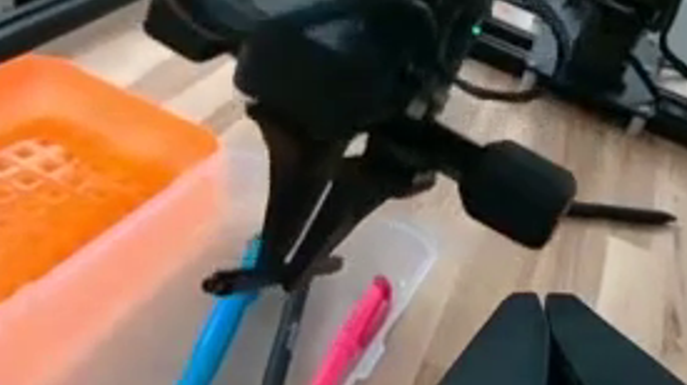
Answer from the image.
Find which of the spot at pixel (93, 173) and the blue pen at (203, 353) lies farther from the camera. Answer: the spot at pixel (93, 173)
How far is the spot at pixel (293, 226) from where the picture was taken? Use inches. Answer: 13.7 inches
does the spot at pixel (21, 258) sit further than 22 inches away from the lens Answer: nope
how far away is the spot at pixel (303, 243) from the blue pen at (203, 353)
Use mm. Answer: 70 millimeters
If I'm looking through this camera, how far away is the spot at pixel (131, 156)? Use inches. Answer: 19.7 inches
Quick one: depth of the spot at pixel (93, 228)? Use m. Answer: 0.445 meters
